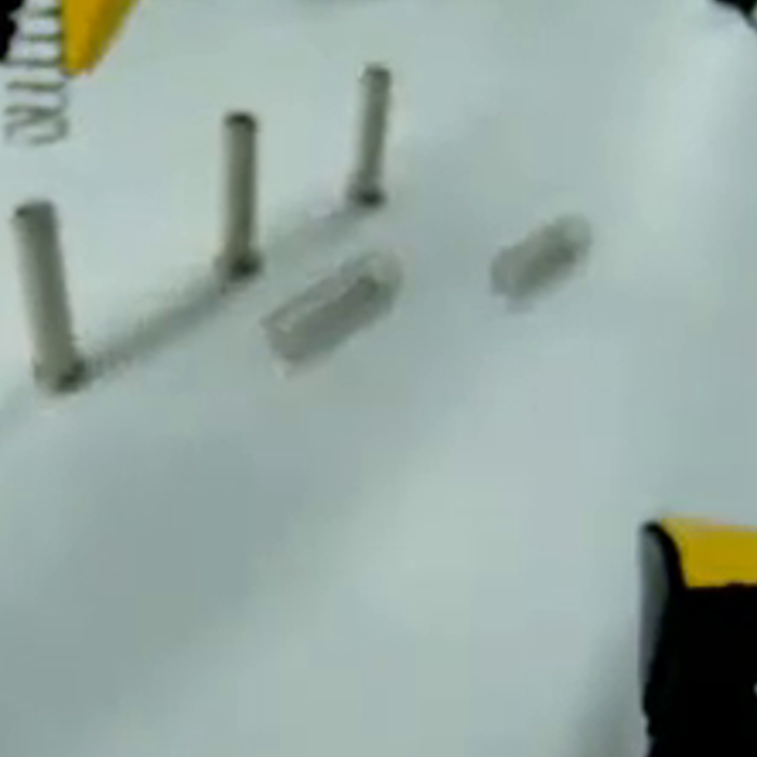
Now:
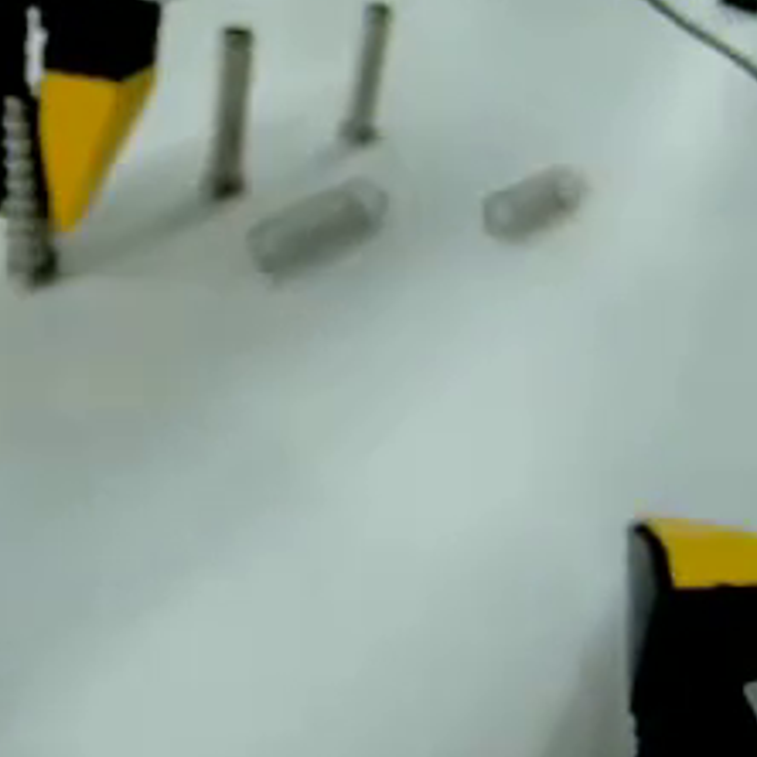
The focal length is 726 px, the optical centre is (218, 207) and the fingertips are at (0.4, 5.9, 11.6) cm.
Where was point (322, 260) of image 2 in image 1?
[337, 339]
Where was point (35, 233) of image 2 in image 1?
[57, 345]
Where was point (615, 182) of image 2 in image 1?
[620, 220]
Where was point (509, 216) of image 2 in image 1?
[517, 274]
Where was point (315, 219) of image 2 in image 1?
[329, 298]
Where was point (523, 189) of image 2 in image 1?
[530, 244]
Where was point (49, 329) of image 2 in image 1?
[71, 428]
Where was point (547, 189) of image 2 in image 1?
[553, 240]
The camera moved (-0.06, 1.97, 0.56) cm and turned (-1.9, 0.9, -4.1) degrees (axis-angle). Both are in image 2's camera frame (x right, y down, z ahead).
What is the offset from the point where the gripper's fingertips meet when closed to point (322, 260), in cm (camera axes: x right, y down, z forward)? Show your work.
Same point in image 1: (337, 339)
Lens distortion: small
Without the rotation = (337, 339) rotated by (1.9, -0.9, 4.1) degrees = (316, 322)
Parallax in y = 322 - 260 = 62 px
Pixels from centre = 322 - 207 = 115 px
Depth = (focal length * move down - pixels from centre * move ahead) / parallax = (726 * 1.97 - 115 * 0.56) / 62 = (1430.22 - 64.4) / 62 = 1365.82 / 62 = 22.0 cm
Right of the camera = (x - centre x) * depth / focal length = (322 - 218) * 22.0 / 726 = 3.2 cm
Down from the camera = (y - centre y) * depth / focal length = (260 - 207) * 22.0 / 726 = 1.6 cm
Offset = (right, down, depth) - fingertips = (3.2, 1.6, 22.0) - (0.4, 5.9, 11.6) = (2.8, -4.3, 10.4) cm
Between the fingers? no
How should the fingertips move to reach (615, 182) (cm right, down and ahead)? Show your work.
Same point in image 1: (620, 220)
Lens distortion: too large to triangulate
Depth: about 28.8 cm
Right of the camera: about 17.6 cm
Down from the camera: about -1.1 cm
Offset = (right, down, depth) - fingertips = (17.6, -1.1, 28.8) - (0.4, 5.9, 11.6) = (17.2, -7.0, 17.2) cm
Between the fingers? no
